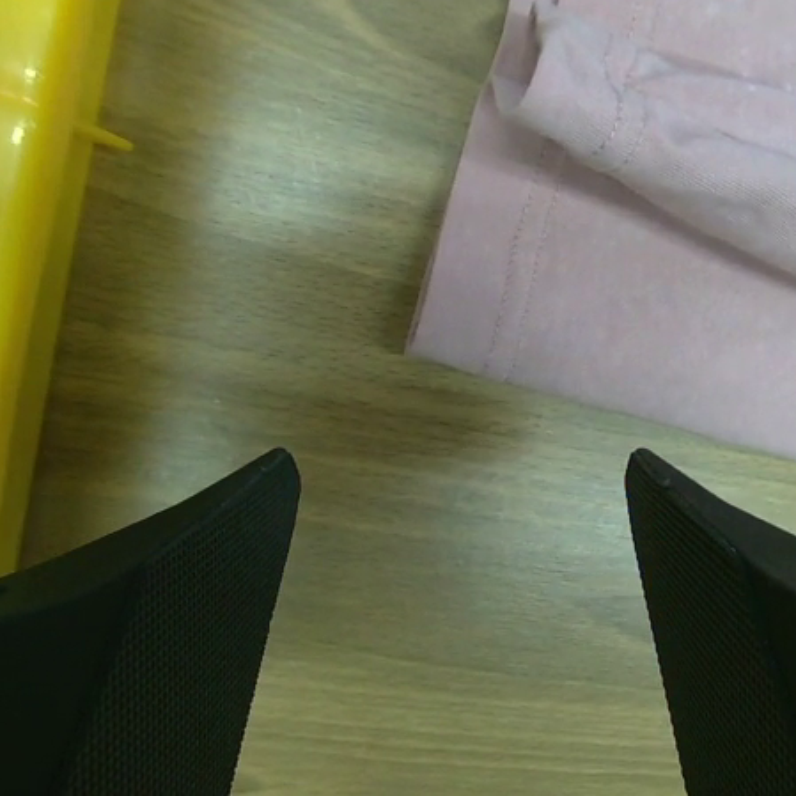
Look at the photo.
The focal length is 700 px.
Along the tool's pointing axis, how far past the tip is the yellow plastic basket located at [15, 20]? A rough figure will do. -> approx. 2 cm
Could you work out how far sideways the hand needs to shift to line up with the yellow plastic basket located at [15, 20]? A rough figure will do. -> left by 6 cm
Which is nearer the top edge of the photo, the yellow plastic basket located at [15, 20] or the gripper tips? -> the yellow plastic basket located at [15, 20]
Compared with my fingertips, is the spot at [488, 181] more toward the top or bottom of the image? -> top
